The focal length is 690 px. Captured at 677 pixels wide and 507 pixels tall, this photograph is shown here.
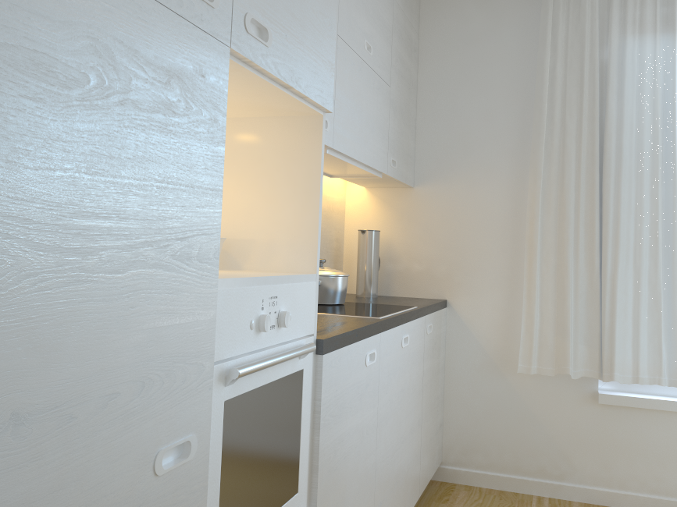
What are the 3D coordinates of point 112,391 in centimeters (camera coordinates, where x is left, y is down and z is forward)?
(32, 19, 97)

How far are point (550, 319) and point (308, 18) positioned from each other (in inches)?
92.7

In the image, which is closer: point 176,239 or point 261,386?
point 176,239

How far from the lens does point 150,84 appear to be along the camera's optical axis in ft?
3.34

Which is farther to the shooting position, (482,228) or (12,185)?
(482,228)

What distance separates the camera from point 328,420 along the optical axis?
6.20 ft

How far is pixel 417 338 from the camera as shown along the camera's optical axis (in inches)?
118

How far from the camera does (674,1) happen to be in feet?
10.9

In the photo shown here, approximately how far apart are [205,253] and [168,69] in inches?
12.7

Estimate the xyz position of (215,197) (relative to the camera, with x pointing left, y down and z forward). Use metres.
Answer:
(0.22, -0.10, 1.23)

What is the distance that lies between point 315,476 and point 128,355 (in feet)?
3.16

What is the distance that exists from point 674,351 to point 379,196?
1.64 meters

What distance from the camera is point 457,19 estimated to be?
3724mm

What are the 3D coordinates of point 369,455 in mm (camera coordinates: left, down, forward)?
(-102, 661, 2318)

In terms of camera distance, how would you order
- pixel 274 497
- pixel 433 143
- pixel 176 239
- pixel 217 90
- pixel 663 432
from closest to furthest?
pixel 176 239, pixel 217 90, pixel 274 497, pixel 663 432, pixel 433 143

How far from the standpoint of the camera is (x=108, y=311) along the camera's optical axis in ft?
3.13

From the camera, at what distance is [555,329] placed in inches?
137

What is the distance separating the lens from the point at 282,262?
1.84 metres

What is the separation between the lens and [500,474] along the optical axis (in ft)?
11.9

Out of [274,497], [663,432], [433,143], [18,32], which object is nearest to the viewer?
[18,32]

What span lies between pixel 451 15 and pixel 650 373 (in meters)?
2.08

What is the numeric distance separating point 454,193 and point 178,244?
109 inches

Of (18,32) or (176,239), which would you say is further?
(176,239)
